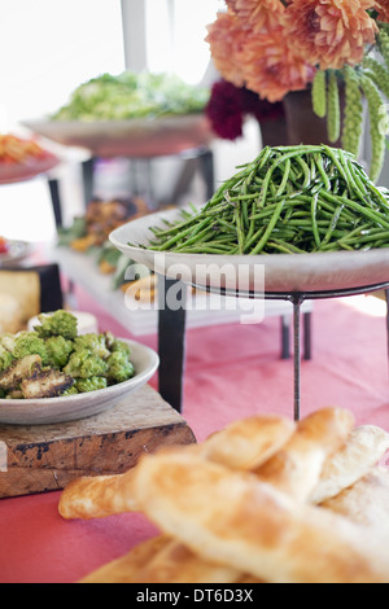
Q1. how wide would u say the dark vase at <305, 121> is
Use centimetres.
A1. Just about 10.9 centimetres.

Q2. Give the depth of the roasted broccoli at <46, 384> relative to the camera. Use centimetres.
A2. The camera is 125.1 centimetres from the roasted broccoli at <46, 384>.

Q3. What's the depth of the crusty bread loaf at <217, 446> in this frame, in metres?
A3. Depth: 0.978 metres.

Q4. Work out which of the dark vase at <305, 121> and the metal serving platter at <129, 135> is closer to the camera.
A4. The dark vase, I think.

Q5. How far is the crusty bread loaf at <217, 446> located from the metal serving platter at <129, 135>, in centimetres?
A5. Roughly 138.7 centimetres in a straight line.

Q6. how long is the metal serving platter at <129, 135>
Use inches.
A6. About 16.8 inches, I think.

